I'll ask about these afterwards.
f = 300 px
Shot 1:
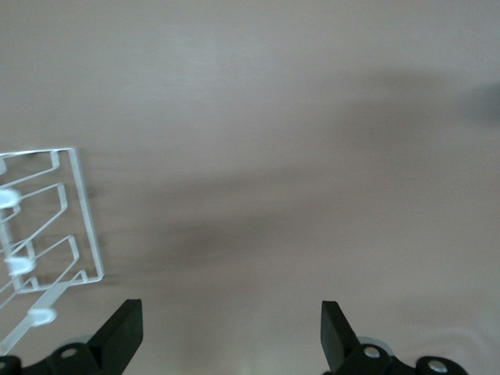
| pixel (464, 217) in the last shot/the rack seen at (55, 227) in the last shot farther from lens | pixel (464, 217) in the last shot |
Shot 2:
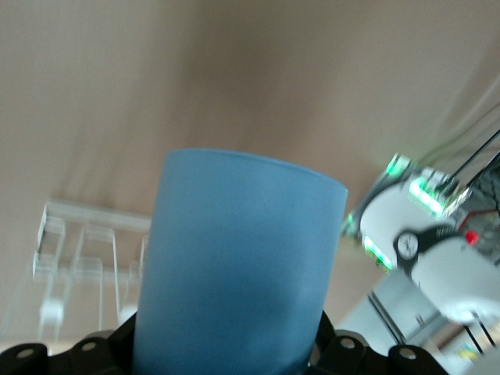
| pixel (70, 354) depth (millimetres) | 103 |
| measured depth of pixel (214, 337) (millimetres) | 93 |
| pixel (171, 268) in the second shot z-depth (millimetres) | 98 |
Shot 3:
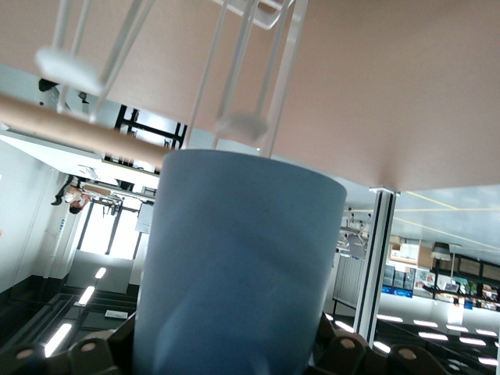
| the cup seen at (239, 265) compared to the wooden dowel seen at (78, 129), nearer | cup |
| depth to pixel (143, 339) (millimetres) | 105 |
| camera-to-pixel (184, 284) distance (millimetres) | 96 |
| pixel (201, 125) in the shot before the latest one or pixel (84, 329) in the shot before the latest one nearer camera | pixel (201, 125) in the shot before the latest one |
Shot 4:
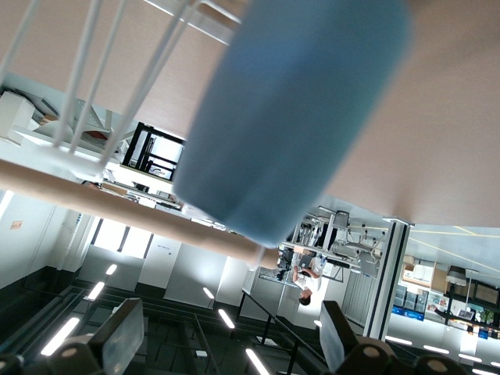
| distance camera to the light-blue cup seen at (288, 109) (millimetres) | 132 |
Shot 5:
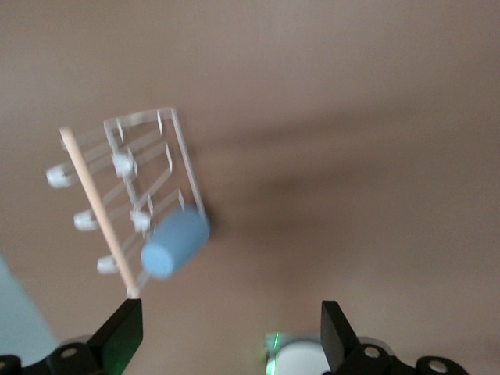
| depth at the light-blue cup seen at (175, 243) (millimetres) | 471 |
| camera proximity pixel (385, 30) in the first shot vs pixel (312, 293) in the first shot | pixel (385, 30) in the first shot |
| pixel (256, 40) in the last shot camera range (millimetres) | 428 |
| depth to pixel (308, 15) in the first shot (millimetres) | 467 |
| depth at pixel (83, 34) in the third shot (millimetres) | 351 |
